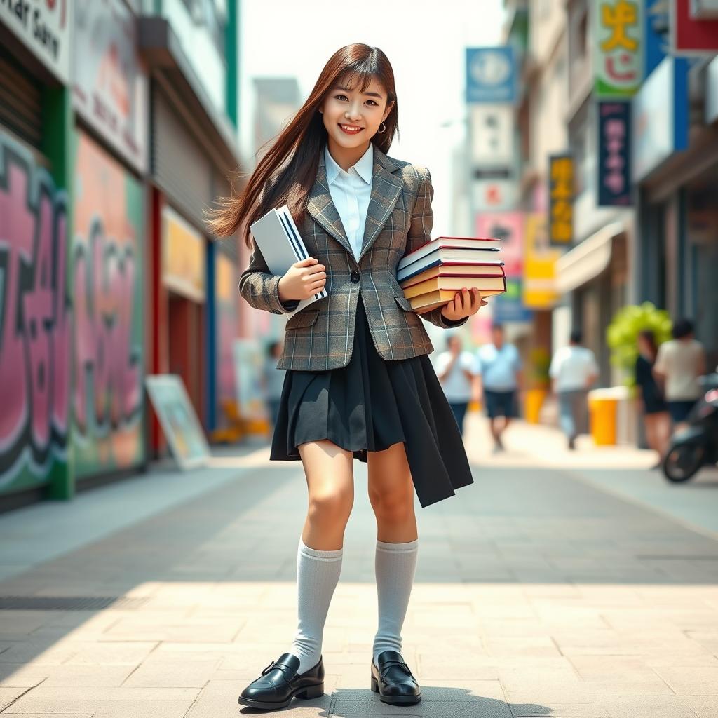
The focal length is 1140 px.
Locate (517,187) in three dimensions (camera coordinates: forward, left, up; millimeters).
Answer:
(35969, -5019, 5418)

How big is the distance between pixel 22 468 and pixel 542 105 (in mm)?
24230

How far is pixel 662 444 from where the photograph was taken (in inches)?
504

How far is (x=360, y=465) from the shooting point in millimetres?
13688

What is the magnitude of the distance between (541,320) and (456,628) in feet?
95.6

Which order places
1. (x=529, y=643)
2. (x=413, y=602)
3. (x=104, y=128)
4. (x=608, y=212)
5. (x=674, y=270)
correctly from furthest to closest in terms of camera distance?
(x=608, y=212) > (x=674, y=270) > (x=104, y=128) > (x=413, y=602) > (x=529, y=643)

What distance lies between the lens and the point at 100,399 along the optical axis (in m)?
11.1

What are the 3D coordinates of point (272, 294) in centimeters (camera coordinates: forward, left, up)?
(336, 26, 19)

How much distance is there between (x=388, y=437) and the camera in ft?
11.0

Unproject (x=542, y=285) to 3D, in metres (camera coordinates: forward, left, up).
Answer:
(28.08, -4.52, 1.83)

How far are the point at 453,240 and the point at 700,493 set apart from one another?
761 centimetres

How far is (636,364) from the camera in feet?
41.5

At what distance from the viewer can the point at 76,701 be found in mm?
3391

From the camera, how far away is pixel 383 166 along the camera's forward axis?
3.60 meters

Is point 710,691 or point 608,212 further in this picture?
point 608,212

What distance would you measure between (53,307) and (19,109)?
1.59m

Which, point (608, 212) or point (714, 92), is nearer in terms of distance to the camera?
point (714, 92)

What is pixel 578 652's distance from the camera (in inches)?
160

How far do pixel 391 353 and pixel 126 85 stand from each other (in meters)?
9.69

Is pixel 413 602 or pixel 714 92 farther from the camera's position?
pixel 714 92

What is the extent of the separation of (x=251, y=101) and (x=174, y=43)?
461 inches

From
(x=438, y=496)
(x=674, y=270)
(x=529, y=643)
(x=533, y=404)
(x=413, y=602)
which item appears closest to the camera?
(x=438, y=496)

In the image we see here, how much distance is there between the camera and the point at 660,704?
3.34 meters
